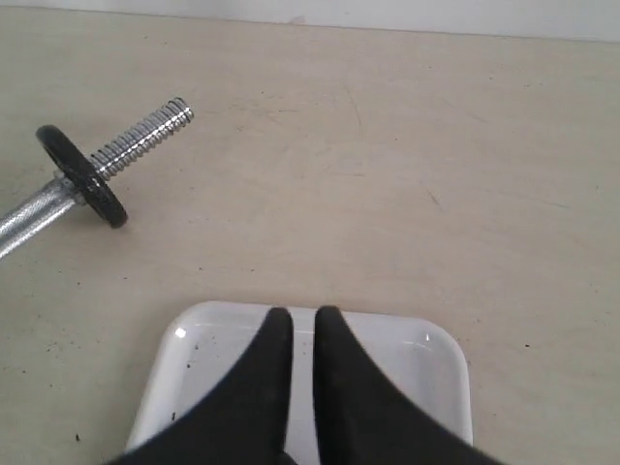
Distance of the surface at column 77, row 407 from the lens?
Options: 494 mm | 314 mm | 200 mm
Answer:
314 mm
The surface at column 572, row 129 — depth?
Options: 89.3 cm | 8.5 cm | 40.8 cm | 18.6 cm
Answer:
40.8 cm
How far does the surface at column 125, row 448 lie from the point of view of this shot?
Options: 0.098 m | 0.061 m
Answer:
0.061 m
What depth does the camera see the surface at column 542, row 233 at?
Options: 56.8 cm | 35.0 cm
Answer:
35.0 cm
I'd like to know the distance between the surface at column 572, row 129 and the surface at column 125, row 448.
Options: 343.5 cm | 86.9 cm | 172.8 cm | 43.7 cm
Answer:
43.7 cm
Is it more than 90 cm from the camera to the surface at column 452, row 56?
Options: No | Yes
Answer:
No
